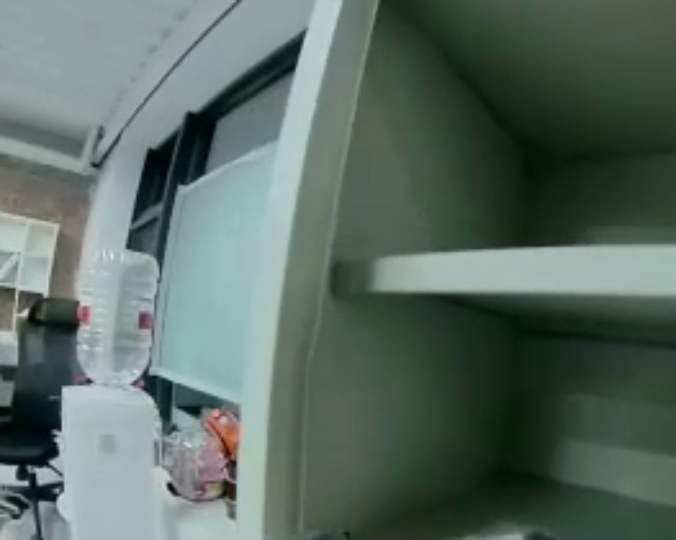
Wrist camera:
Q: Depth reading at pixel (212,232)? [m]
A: ~2.234 meters
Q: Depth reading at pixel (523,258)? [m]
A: ~0.170 meters
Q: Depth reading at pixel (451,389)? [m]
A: ~0.354 meters
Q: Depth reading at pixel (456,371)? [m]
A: ~0.360 meters
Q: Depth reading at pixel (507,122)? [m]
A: ~0.420 meters
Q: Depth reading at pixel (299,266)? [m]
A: ~0.213 meters
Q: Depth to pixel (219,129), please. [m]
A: ~2.653 meters
